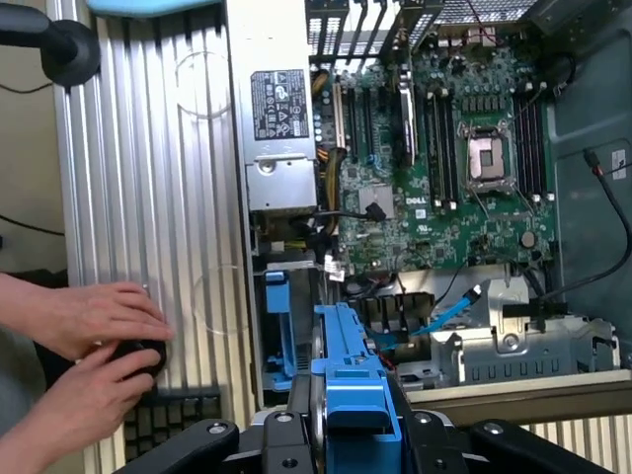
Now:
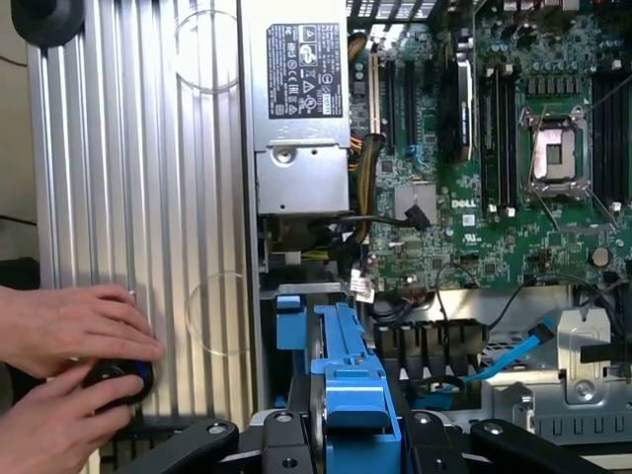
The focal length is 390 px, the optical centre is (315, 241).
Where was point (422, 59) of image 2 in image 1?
[376, 86]
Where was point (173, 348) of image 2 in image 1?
[181, 328]
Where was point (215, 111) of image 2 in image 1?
[210, 132]
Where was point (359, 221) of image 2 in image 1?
[328, 216]
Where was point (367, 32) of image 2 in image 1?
[332, 65]
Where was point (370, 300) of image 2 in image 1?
[341, 279]
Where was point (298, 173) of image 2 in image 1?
[278, 179]
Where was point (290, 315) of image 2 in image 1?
[276, 286]
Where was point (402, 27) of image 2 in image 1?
[359, 61]
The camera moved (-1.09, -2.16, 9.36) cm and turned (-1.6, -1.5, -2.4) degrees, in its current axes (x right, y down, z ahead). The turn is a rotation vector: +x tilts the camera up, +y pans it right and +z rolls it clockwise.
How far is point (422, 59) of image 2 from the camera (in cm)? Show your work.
In image 1: (376, 86)
Lens distortion: small
Without the rotation = (376, 86) rotated by (1.6, 1.5, 2.4) degrees = (394, 75)
Disparity in x = 394 − 422 = -28 px
Pixels from centre = 394 − 315 = 79 px
Depth = (focal length × move right − pixels from centre × move ahead) ÷ disparity = (390 × (-1.09) − 79 × 9.36) ÷ (-28) = (-425.1 − 739.44) ÷ (-28) = -1164.54 ÷ (-28) = 41.6 cm
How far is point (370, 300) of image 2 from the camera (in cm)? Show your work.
In image 1: (341, 279)
Lens distortion: small
Without the rotation = (341, 279) rotated by (1.6, 1.5, 2.4) degrees = (350, 269)
Disparity in y = 269 − 300 = -31 px
Pixels from centre = 269 − 241 = 28 px
Depth = (focal length × move down − pixels from centre × move ahead) ÷ disparity = (390 × (-2.16) − 28 × 9.36) ÷ (-31) = (-842.4 − 262.08) ÷ (-31) = -1104.48 ÷ (-31) = 35.6 cm
